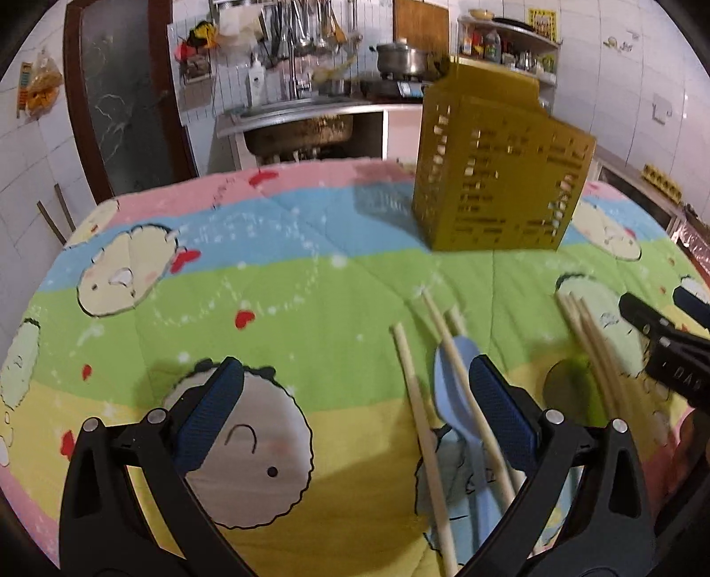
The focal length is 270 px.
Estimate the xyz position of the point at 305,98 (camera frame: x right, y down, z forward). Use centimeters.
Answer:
(-24.3, -90.7, 112.0)

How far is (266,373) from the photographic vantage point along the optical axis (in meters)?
0.144

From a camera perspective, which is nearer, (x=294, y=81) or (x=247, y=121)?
(x=247, y=121)

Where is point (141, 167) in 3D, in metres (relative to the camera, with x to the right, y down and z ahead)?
(-1.140, -0.613, 1.040)

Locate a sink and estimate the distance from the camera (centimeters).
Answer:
(302, 129), 88.5 centimeters

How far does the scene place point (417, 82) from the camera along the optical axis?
37.96 inches

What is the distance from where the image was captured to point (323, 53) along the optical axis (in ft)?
3.355

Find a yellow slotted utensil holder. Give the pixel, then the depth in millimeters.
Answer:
(497, 178), 177 millimeters

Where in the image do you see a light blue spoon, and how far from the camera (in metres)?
(457, 391), 0.135 metres

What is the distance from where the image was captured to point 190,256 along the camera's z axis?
0.217 meters

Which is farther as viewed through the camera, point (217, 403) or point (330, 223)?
point (330, 223)

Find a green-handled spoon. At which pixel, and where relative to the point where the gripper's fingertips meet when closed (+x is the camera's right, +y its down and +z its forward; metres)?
[564,386], offset (0.128, 0.029, -0.009)

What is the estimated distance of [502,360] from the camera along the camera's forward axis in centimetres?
14.6

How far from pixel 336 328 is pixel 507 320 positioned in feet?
0.382

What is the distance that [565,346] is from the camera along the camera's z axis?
0.146m

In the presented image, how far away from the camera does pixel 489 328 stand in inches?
6.45

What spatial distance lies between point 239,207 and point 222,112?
1233 mm

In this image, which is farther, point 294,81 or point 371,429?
point 294,81

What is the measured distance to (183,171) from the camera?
117.7 cm

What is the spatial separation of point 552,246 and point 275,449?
0.965 feet

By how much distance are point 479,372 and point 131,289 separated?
0.887 feet
